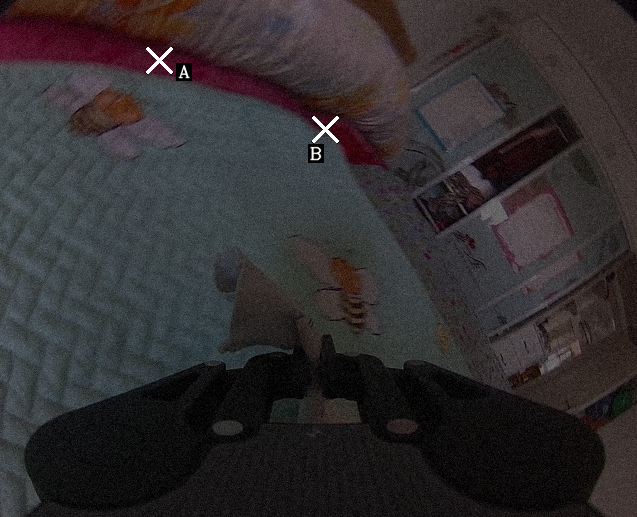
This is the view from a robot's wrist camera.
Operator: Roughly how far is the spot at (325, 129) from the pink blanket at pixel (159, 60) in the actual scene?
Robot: 49.1 cm.
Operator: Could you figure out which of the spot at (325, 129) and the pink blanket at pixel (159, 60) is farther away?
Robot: The spot at (325, 129).
